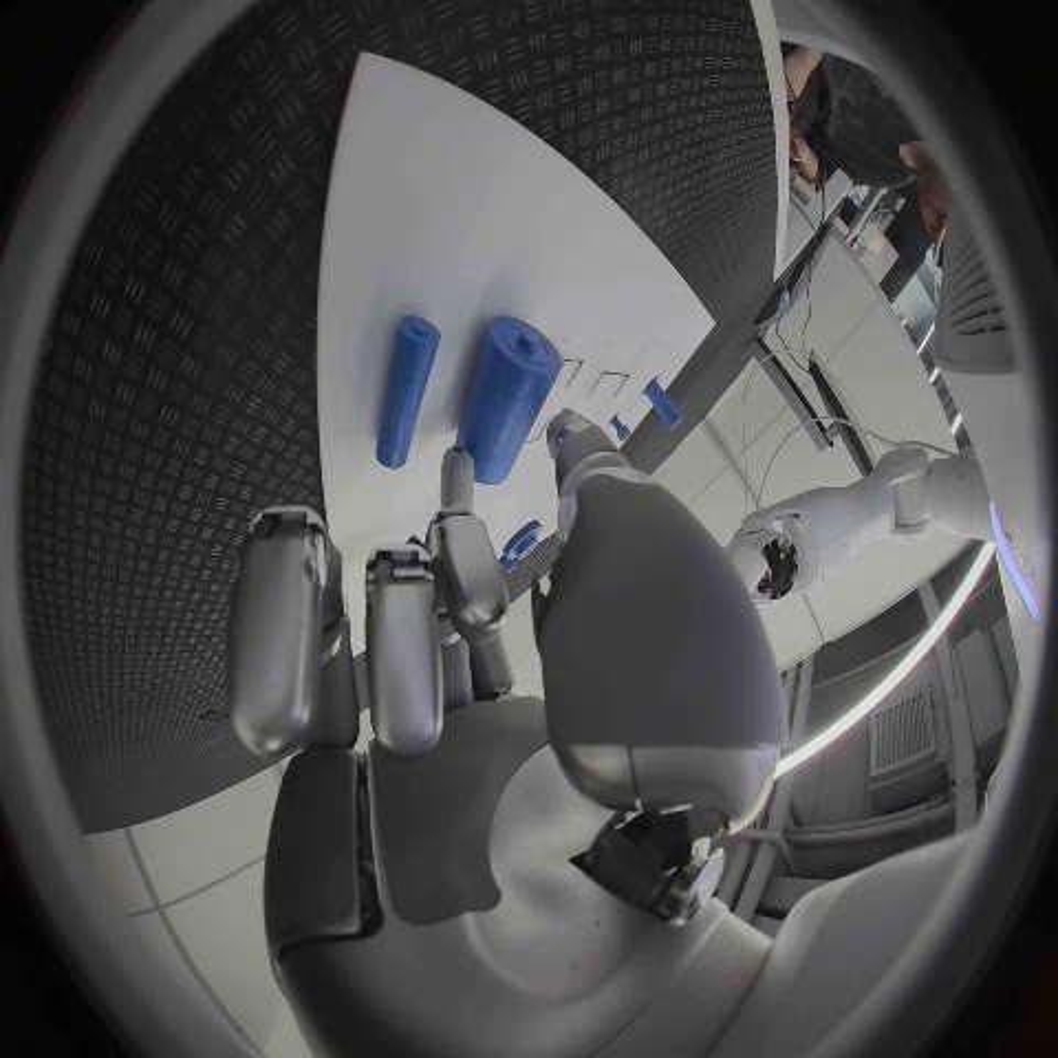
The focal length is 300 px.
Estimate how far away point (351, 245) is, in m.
0.059
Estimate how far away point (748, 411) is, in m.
1.268
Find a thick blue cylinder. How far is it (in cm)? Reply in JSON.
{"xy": [510, 397], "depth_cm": 11.3}
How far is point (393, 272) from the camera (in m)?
0.073
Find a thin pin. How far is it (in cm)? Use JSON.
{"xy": [406, 391], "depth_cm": 9.3}
